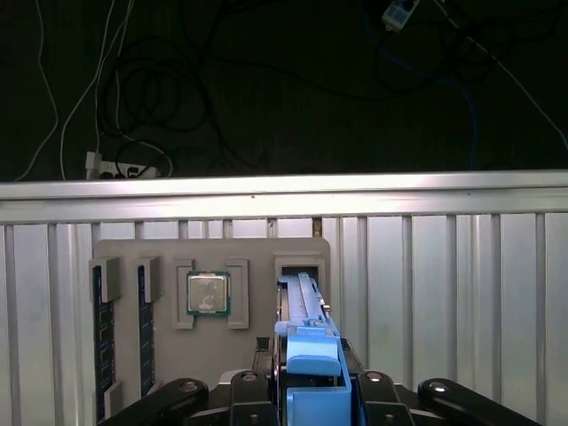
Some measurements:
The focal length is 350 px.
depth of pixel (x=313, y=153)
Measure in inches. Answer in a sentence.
The range from the camera to pixel (x=313, y=153) is 44.4 in.
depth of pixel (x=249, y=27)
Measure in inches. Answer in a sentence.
Measured from the camera, pixel (x=249, y=27) is 44.2 in away.
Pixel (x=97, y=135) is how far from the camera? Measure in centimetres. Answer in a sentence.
The distance from the camera to pixel (x=97, y=135) is 115.0 cm.
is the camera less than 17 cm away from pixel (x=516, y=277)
no
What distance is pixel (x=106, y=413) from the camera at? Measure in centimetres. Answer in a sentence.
Pixel (x=106, y=413) has a depth from the camera of 28.6 cm.
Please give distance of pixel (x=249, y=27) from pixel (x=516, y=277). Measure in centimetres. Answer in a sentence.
The Euclidean distance from pixel (x=249, y=27) to pixel (x=516, y=277) measures 109.8 cm.
